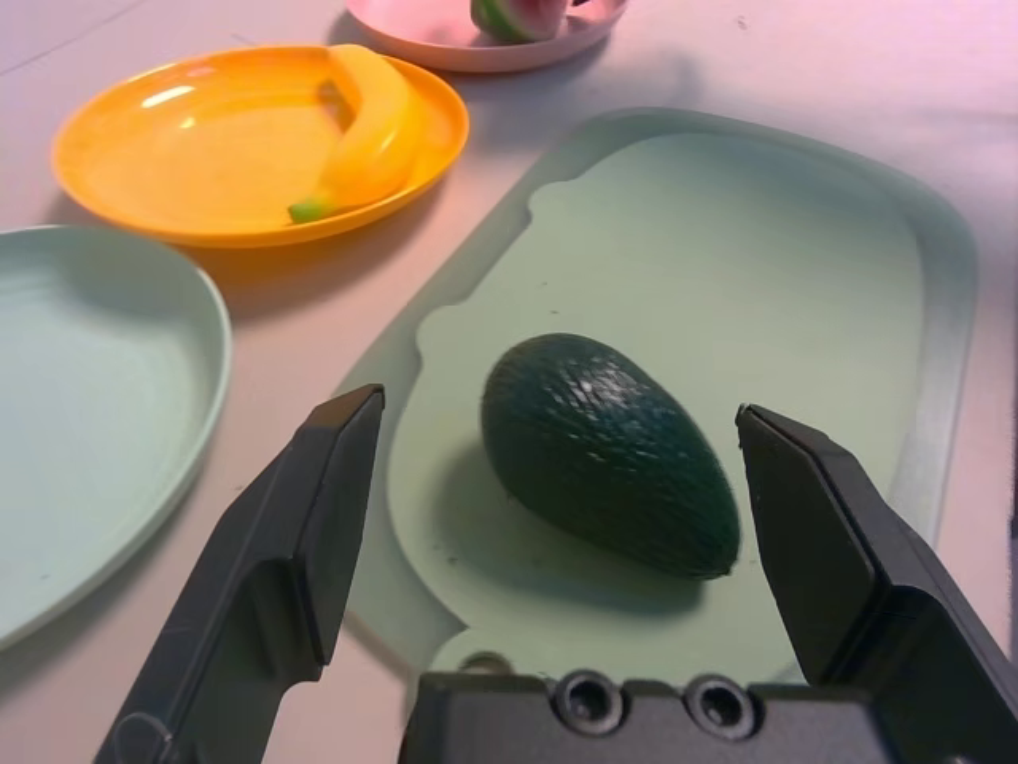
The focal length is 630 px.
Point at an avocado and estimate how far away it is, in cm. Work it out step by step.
Pixel: (592, 446)
Endpoints: (486, 379), (738, 528)
Apparent size = sqrt((738 - 486)^2 + (528 - 379)^2) = 293 px
Real size: about 8.3 cm
Distance from the camera = focal length * real size / apparent size = 630 * 8.3 / 293 = 17.8 cm
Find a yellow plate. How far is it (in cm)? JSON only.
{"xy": [196, 152], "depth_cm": 34.7}
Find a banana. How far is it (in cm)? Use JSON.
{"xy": [369, 166], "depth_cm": 29.5}
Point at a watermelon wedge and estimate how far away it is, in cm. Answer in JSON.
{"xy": [520, 24], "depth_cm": 38.6}
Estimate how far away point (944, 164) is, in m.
0.326
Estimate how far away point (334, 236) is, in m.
0.312
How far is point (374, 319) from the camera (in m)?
0.277
